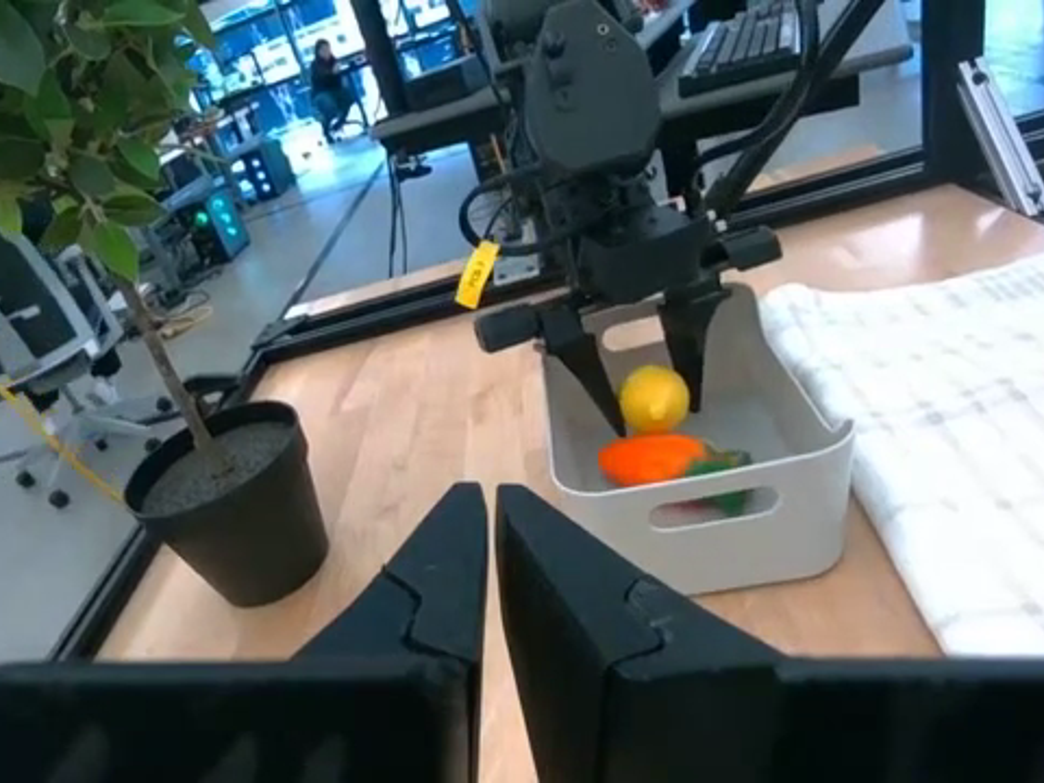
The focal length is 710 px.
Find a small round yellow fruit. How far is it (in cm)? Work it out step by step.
Position in the image: (653, 399)
Opposite edges: (620, 400), (688, 400)
Span in the image = 688 − 620 = 68 px
Actual span ≈ 3.9 cm
Depth = focal length × actual span ÷ span in the image = 710 × 3.9 ÷ 68 = 40.7 cm
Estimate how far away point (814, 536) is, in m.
0.327
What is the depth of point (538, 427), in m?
0.539
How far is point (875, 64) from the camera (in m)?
0.856
